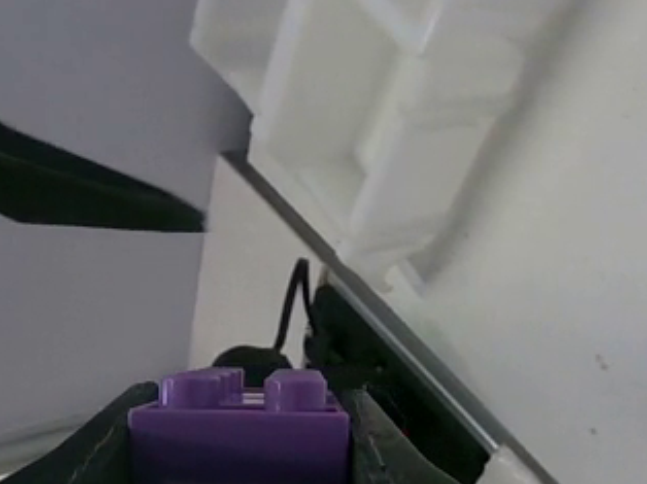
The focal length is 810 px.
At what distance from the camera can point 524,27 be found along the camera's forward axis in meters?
0.424

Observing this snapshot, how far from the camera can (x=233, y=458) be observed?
4.47 inches

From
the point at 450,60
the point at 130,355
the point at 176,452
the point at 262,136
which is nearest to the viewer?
the point at 176,452

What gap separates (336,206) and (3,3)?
0.955 ft

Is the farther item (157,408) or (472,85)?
(472,85)

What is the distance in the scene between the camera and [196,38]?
1.999 feet

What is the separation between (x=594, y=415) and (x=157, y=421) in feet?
1.217

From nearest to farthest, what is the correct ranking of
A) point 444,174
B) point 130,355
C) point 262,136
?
point 444,174, point 262,136, point 130,355

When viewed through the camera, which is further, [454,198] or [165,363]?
[165,363]

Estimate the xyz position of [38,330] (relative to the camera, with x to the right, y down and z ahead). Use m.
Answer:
(-0.276, 0.085, 0.761)

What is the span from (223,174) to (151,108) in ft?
0.311

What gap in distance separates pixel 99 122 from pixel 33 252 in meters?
0.134

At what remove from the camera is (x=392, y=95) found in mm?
548

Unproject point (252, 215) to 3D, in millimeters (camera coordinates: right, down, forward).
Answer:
(-65, -23, 726)

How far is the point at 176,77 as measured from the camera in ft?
2.304

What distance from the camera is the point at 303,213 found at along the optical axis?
67.0 centimetres

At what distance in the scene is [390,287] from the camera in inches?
21.14

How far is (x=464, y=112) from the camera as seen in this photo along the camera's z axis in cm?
44.5

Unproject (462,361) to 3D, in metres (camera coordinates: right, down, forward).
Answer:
(0.089, 0.077, 0.522)

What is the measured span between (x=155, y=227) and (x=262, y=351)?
14.36 inches

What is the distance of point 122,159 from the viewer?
0.716 metres

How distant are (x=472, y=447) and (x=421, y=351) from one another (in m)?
0.076

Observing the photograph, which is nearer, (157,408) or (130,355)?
(157,408)
